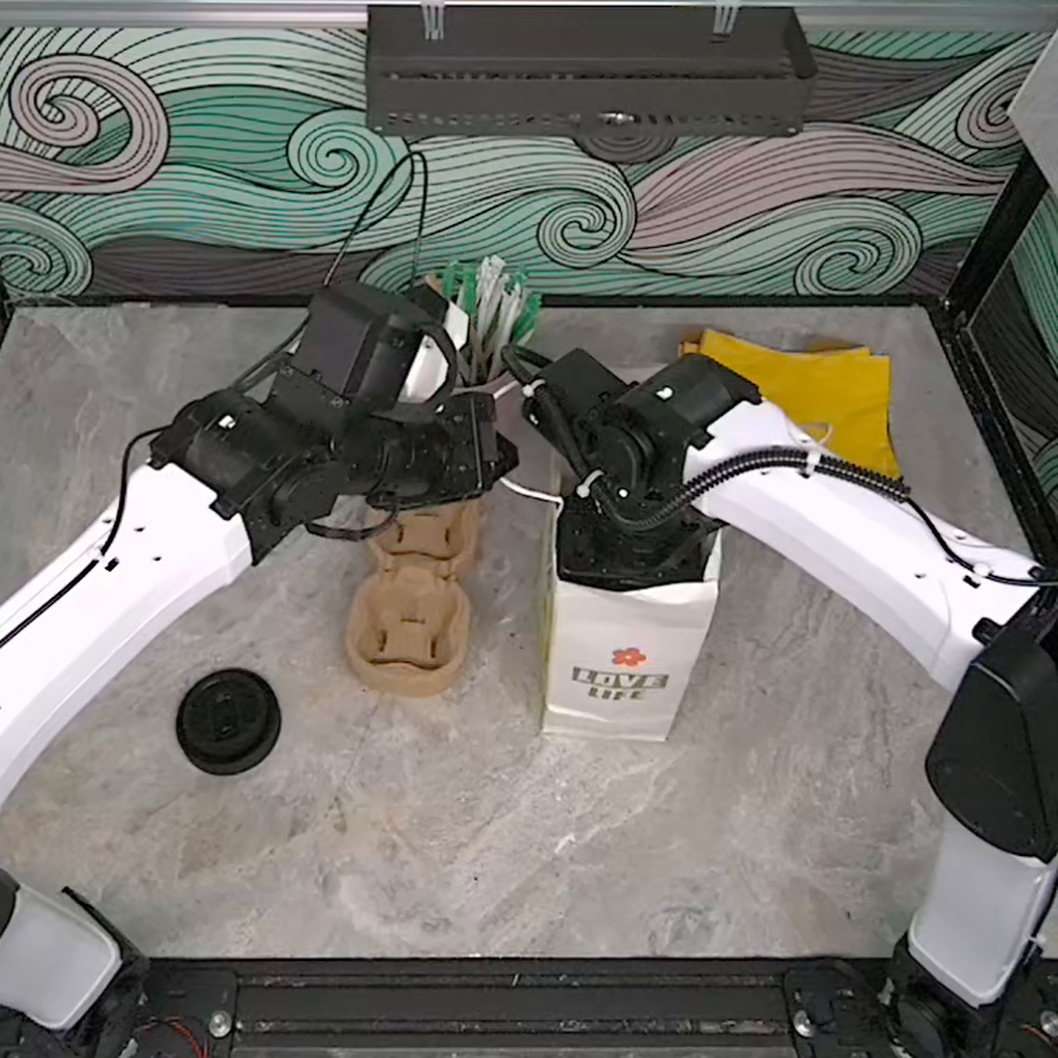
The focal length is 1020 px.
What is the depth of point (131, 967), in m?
0.654
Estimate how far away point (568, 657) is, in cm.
78.5
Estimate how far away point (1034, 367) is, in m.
1.139
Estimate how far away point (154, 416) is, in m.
1.123
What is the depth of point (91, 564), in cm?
47.6
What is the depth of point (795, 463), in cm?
55.6
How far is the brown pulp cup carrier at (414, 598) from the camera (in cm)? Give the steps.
Edges: (353, 594), (475, 602)
True size ≈ 11.0 cm
Size in the image = √((475 − 353)² + (602 − 594)²) = 122 px
Depth = focal length × true size ÷ size in the image = 1020 × 11.0 ÷ 122 = 92.0 cm
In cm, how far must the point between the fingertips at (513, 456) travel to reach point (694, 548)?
14.2
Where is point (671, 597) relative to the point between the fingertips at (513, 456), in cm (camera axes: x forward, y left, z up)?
-4.8, -10.4, -9.3
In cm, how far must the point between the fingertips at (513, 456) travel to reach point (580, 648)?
16.4
